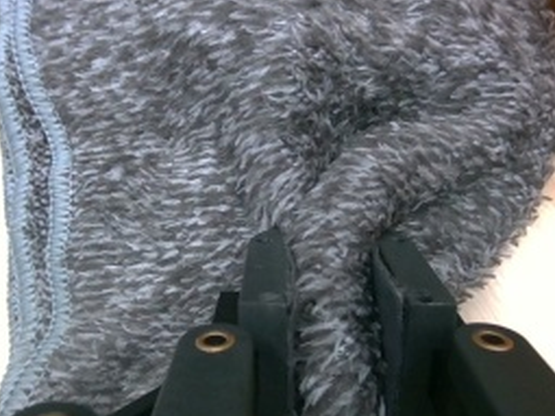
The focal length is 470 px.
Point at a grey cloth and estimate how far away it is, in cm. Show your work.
Pixel: (334, 107)
Endpoints: (9, 233), (521, 233)
Apparent size = 521 − 9 = 512 px
Actual size ≈ 11.3 cm
Depth = focal length × actual size / apparent size = 470 × 11.3 / 512 = 10.4 cm
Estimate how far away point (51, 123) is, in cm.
11.7
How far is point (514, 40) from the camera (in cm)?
12.4
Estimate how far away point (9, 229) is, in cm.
10.7
